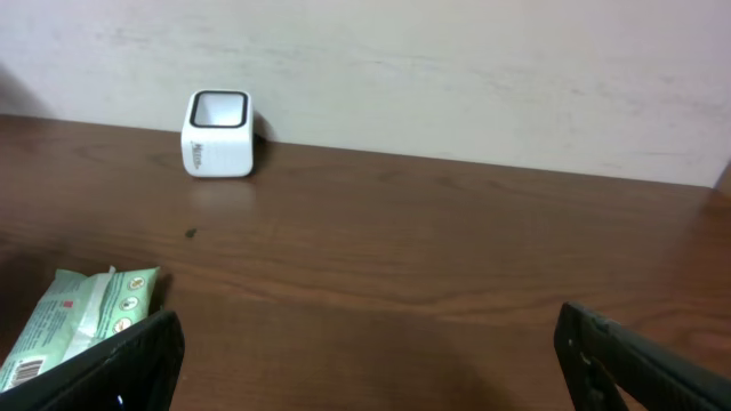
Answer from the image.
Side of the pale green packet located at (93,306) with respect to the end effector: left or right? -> Left
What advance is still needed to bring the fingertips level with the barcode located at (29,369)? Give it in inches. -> Approximately 3.7 in
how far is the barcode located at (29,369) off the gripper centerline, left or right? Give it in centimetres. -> 20.9 cm left
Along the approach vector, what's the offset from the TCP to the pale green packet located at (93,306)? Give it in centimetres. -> Approximately 13.7 cm
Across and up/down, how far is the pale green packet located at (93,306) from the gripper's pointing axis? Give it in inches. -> 7.7 in left, then 4.2 in down
